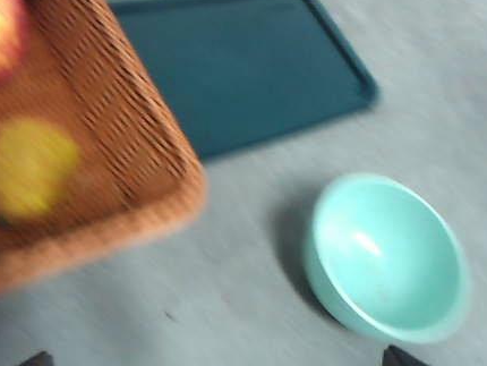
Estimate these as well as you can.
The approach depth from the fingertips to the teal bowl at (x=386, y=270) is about 27.3 centimetres.
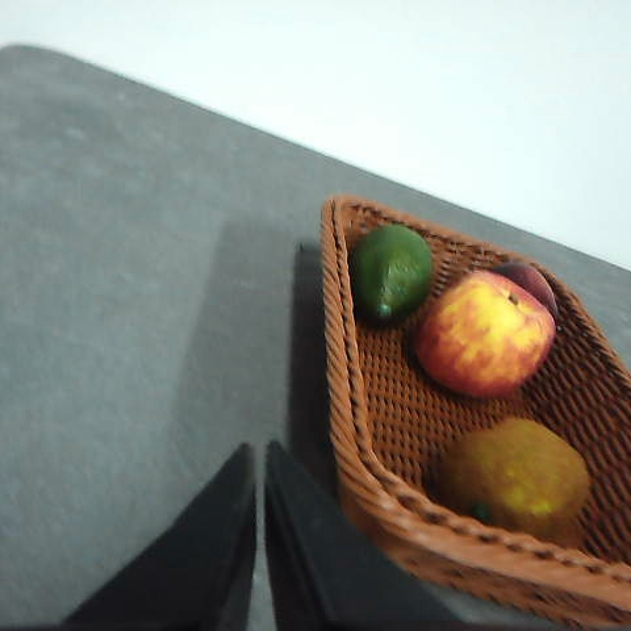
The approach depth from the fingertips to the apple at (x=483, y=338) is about 20.0 centimetres.
